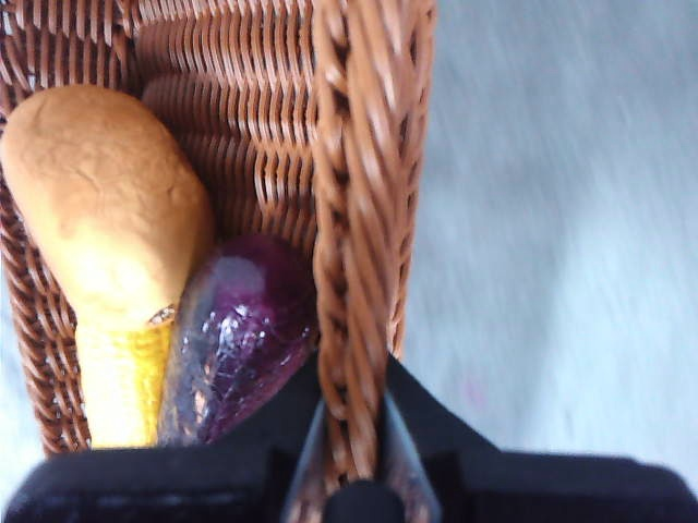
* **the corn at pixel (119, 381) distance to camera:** 6.8 inches.
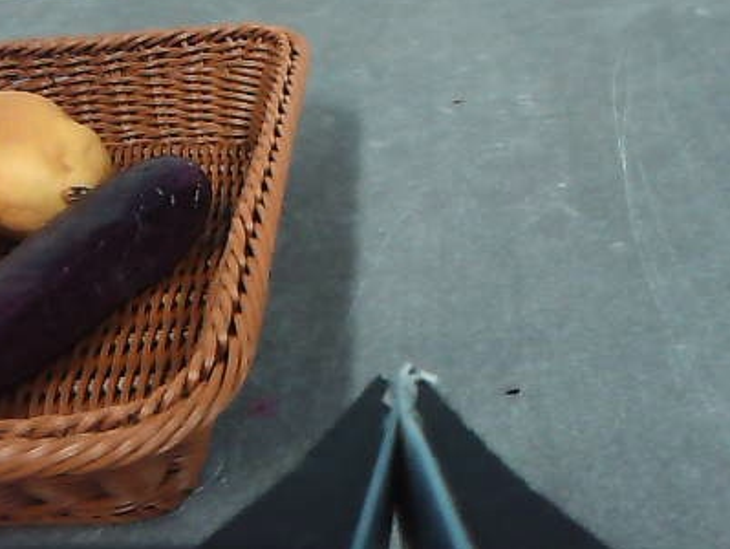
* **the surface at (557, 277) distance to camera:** 13.4 inches.
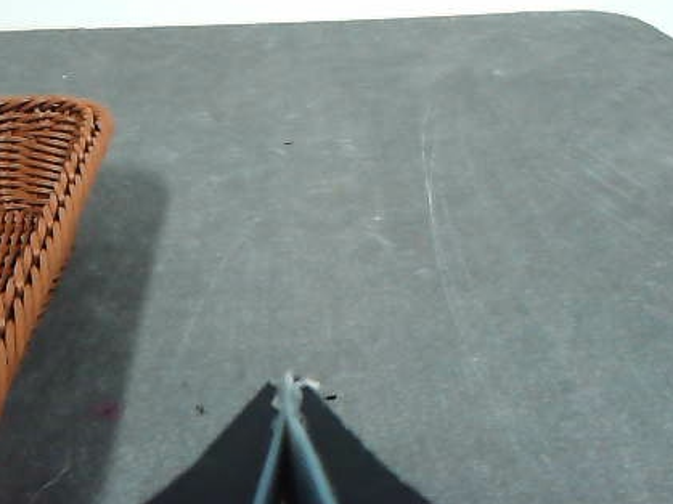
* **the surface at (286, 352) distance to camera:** 12.3 inches.
